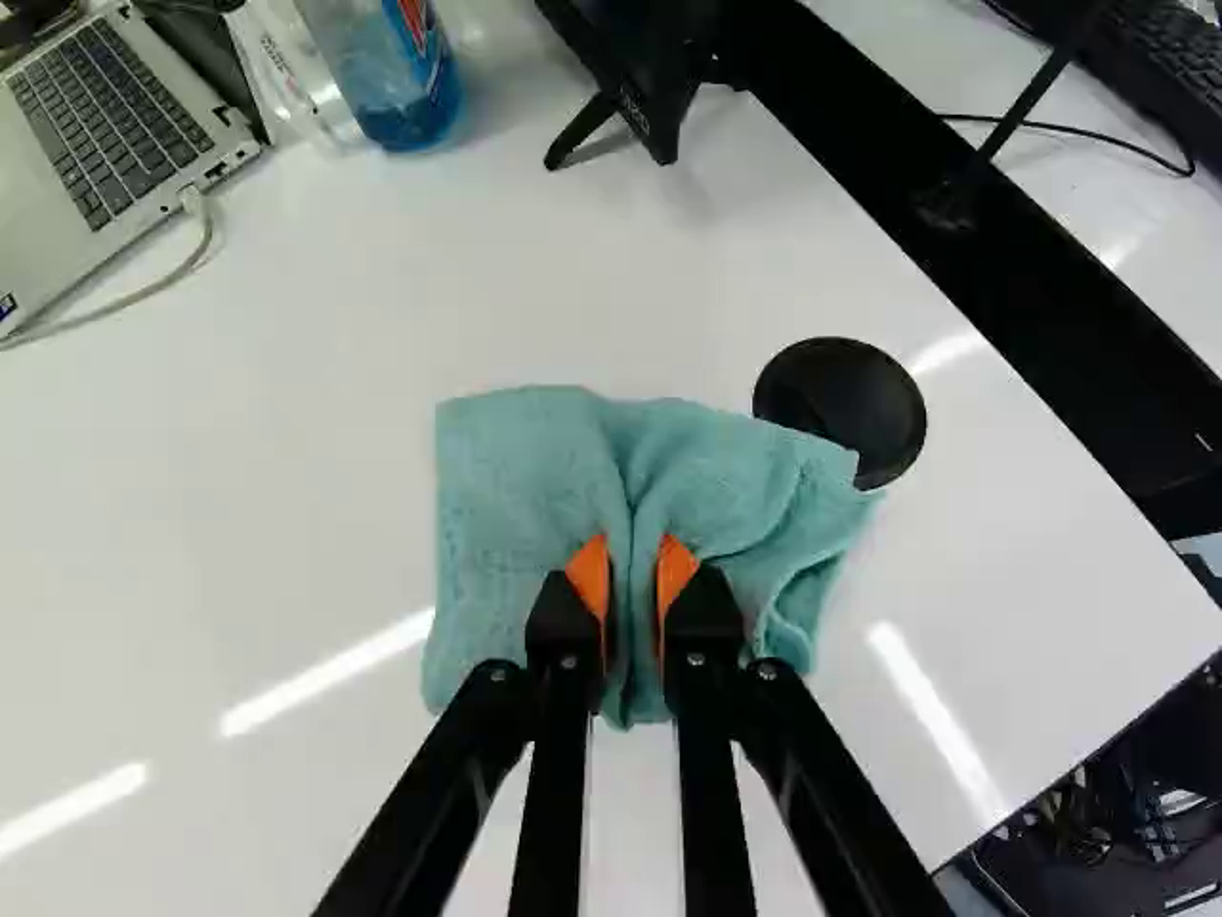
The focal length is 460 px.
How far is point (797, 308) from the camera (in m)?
0.26
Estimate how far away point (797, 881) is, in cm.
17.7
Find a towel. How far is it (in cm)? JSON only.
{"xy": [510, 503], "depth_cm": 20.4}
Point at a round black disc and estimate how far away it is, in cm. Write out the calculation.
Position in the image: (842, 405)
Edge pixels: (777, 355), (918, 452)
Apparent span = √((918 − 777)² + (452 − 355)²) = 171 px
True span ≈ 8.8 cm
Depth = focal length × true span ÷ apparent span = 460 × 8.8 ÷ 171 = 23.7 cm
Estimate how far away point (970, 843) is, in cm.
17.9
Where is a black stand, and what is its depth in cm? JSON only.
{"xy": [642, 67], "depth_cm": 21.7}
